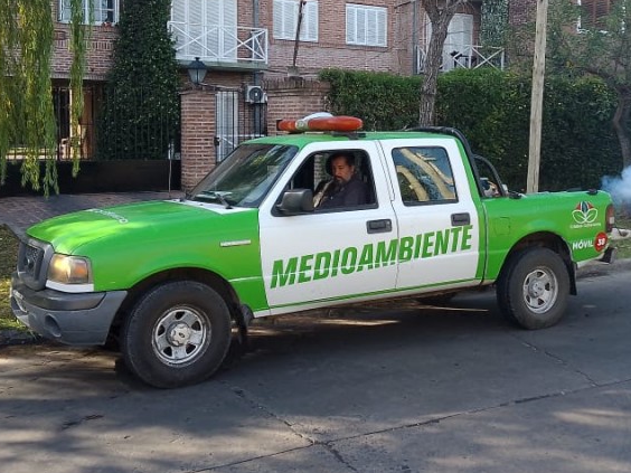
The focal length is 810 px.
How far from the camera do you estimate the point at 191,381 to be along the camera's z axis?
5929mm

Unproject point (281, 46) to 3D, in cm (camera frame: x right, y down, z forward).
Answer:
(-105, -588, 2501)

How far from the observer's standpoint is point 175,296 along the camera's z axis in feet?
19.1

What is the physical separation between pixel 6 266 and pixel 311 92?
7.50 meters

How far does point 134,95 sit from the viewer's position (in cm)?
2219

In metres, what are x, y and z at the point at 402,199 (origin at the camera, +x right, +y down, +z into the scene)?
(0.71, -0.30, 6.64)

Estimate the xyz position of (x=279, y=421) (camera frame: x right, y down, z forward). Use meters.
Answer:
(-0.21, 1.13, 5.21)

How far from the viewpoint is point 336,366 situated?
6.36 meters

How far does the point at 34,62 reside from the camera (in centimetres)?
948

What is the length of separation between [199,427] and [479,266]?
294cm

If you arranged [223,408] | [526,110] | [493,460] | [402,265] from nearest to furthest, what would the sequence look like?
[493,460] < [223,408] < [402,265] < [526,110]

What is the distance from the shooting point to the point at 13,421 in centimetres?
545

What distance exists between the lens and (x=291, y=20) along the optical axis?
2504 cm

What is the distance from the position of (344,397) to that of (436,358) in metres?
1.17

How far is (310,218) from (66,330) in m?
1.86

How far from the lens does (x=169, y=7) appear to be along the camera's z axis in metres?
22.8

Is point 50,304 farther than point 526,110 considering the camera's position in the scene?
No

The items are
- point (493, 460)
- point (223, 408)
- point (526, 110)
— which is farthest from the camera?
point (526, 110)

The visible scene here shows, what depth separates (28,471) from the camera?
462cm

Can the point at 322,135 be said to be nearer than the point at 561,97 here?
Yes

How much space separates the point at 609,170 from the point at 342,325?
1373cm

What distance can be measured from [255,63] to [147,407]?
19.4 meters

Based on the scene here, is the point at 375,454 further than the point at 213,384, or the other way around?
the point at 213,384
